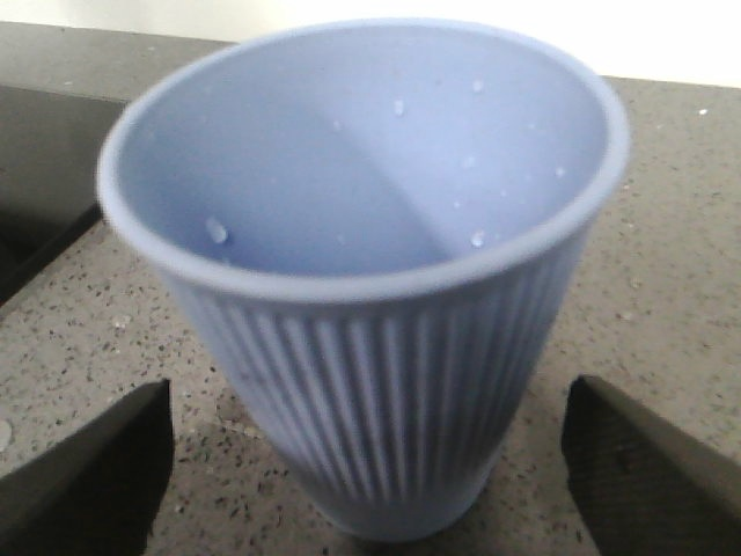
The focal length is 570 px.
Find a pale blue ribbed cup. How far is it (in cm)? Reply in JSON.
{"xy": [361, 202], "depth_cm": 13.6}
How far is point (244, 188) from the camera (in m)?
0.121
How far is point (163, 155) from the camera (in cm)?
10.1
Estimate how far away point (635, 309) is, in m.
0.198
